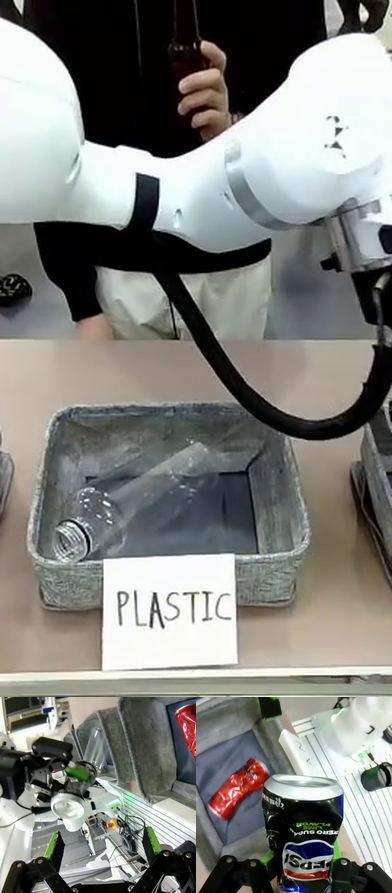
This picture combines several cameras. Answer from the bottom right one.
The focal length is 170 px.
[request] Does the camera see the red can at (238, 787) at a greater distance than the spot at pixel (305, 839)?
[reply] yes
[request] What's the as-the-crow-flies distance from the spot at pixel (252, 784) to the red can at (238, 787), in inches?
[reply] ~1.1 in
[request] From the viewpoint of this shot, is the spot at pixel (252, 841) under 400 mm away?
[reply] yes
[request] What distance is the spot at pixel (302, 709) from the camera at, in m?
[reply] ~1.192 m
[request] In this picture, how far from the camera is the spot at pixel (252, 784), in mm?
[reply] ~305 mm
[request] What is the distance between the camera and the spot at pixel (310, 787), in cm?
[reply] ~10.2 cm
